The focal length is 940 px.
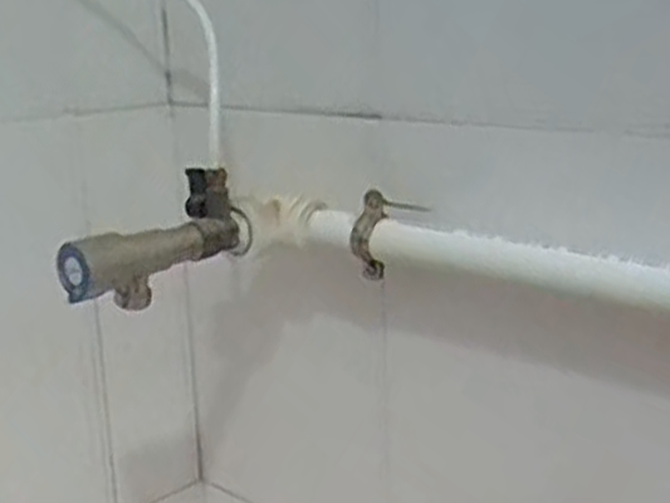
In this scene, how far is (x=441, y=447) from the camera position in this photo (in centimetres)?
57.7

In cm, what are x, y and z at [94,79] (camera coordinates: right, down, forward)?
(-15.8, -11.3, 61.7)

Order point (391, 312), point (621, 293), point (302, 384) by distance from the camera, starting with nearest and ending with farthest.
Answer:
point (621, 293)
point (391, 312)
point (302, 384)

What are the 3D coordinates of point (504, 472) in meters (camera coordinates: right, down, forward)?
(0.100, 0.130, 0.558)

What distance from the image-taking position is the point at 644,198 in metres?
0.46

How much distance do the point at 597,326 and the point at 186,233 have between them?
22.3 cm

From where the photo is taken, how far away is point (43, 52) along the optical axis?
58.7cm

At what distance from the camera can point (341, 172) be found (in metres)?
0.56

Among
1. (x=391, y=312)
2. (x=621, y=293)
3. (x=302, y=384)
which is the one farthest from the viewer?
(x=302, y=384)

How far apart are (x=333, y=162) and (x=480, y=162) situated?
0.342ft

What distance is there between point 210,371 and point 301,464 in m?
0.10

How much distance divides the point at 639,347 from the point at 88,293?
0.893 ft

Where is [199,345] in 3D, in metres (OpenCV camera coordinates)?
(-0.103, 0.071, 0.710)

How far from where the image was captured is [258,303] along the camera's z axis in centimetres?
64.9

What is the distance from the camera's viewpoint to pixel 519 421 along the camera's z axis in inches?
21.18

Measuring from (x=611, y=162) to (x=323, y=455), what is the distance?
30.0cm

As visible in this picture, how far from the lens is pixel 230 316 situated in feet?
2.21

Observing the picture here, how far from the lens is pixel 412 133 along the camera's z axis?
0.51 meters

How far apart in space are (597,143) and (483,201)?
76 millimetres

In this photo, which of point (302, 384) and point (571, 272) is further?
point (302, 384)

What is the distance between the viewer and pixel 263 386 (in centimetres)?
67.5

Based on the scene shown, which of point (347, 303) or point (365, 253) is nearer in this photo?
point (365, 253)

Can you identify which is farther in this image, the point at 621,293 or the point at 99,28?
the point at 99,28
